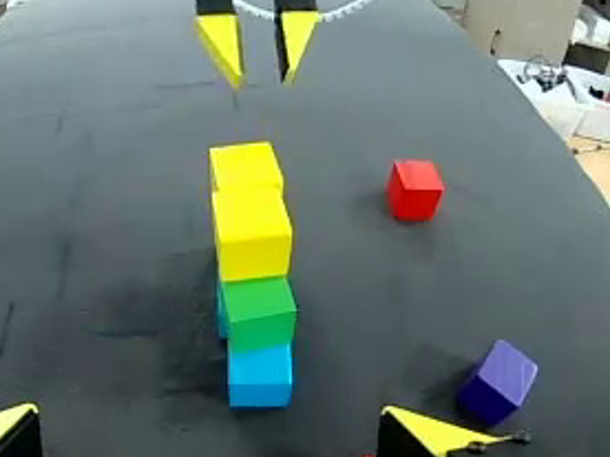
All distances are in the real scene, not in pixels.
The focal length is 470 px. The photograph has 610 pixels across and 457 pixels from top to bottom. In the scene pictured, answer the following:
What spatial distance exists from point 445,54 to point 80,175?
44.6cm

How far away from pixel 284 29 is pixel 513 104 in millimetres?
350

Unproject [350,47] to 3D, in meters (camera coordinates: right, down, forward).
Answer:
(0.060, -0.210, 0.516)

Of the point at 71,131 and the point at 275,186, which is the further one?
the point at 71,131

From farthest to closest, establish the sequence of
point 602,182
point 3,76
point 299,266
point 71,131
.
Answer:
point 602,182 → point 3,76 → point 71,131 → point 299,266

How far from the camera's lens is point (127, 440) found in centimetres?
20.5

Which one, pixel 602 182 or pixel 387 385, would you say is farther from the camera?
pixel 602 182

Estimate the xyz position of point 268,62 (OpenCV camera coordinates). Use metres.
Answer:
(-0.034, -0.175, 0.471)

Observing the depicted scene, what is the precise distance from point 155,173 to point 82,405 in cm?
18.7

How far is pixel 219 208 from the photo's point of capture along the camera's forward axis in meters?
0.20

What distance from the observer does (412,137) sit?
0.40 m

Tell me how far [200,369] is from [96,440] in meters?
0.07

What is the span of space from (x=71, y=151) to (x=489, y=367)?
0.35 metres

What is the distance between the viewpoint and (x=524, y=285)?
30.4 centimetres

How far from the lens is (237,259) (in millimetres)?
196

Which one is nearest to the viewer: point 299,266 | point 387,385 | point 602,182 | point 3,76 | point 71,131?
point 387,385

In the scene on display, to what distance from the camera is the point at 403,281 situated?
0.30 metres

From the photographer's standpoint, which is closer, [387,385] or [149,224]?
[387,385]

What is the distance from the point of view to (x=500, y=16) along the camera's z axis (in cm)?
176.5

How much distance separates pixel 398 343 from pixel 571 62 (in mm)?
2375

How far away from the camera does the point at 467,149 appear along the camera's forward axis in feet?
1.33

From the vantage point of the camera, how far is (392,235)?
32.2 cm

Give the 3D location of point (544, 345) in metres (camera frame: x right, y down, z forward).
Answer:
(0.162, 0.073, 0.273)
